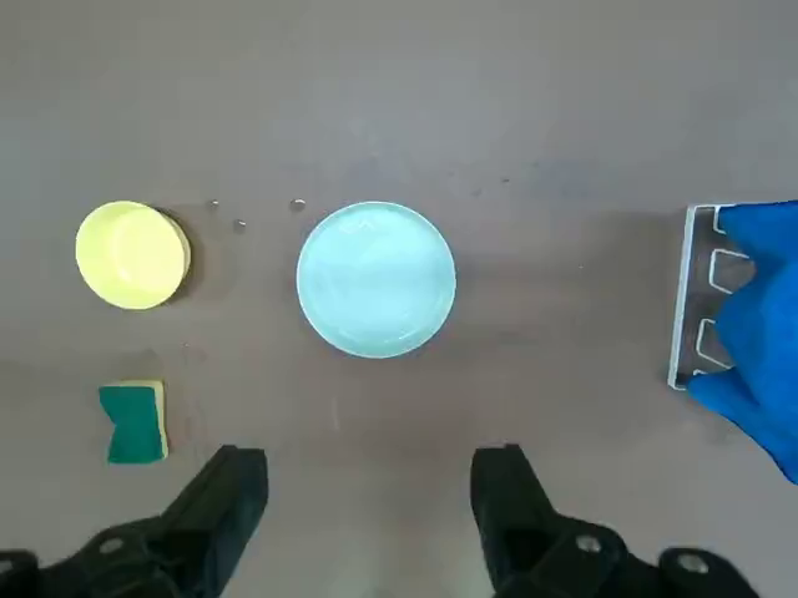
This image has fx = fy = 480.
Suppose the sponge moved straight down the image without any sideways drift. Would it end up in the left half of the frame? Yes.
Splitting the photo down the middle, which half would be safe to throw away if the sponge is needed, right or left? Right.
